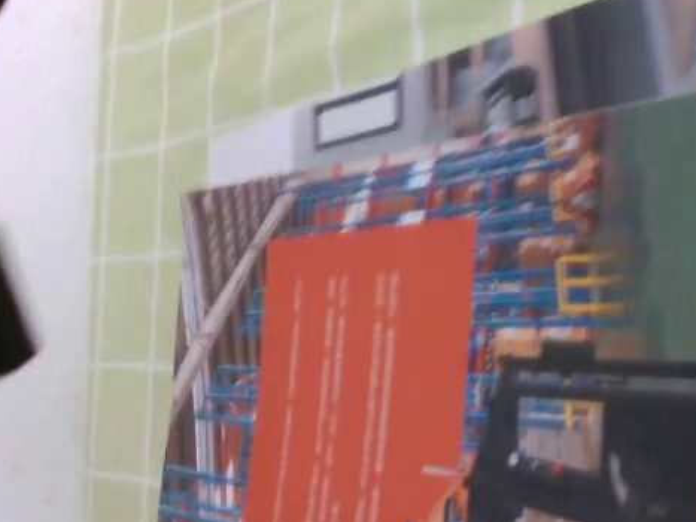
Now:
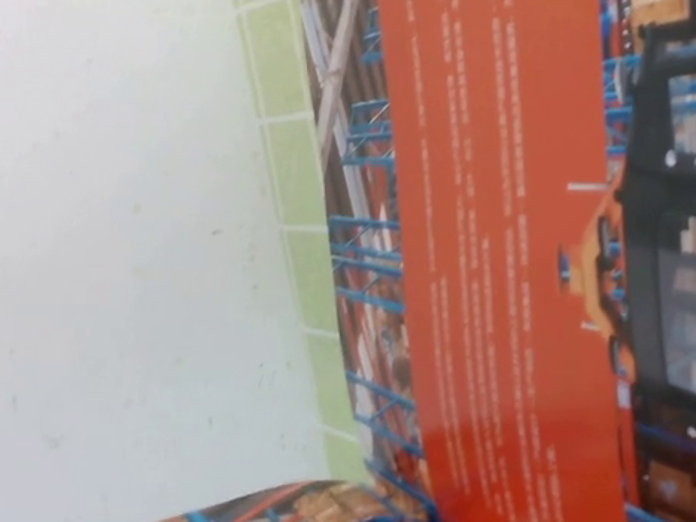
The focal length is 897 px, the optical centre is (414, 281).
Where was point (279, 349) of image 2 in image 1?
out of view
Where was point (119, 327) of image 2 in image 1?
out of view
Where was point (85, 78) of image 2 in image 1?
out of view
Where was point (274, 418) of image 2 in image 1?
out of view
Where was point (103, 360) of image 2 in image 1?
out of view
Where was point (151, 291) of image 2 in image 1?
out of view
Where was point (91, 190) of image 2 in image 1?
out of view
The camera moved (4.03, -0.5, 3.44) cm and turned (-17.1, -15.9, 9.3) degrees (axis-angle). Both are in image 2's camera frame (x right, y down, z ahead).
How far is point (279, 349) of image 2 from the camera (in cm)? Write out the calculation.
Match in image 1: out of view, so can't triangulate
Depth: about 44.0 cm
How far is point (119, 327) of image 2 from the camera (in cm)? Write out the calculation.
Match in image 1: out of view, so can't triangulate
Depth: about 40.0 cm
